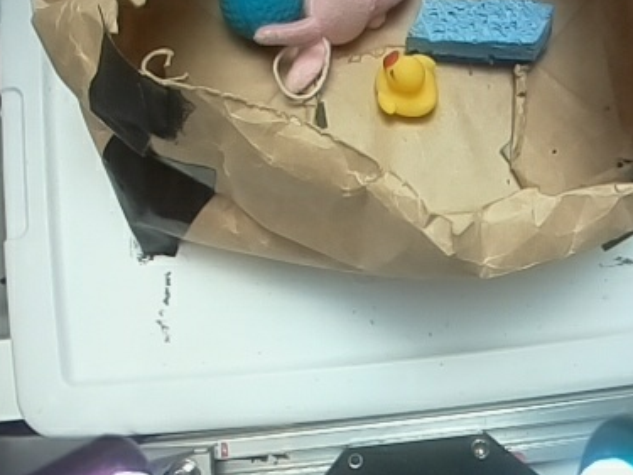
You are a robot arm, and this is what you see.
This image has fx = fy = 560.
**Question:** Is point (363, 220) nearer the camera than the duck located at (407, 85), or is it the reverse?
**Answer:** point (363, 220)

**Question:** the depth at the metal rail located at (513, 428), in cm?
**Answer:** about 26.3 cm

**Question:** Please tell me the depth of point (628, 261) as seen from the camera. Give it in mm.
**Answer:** about 268 mm

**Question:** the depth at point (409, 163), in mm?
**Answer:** about 286 mm

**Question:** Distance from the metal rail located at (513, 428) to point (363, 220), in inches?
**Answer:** about 6.1 in

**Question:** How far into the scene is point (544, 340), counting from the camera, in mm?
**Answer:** about 267 mm

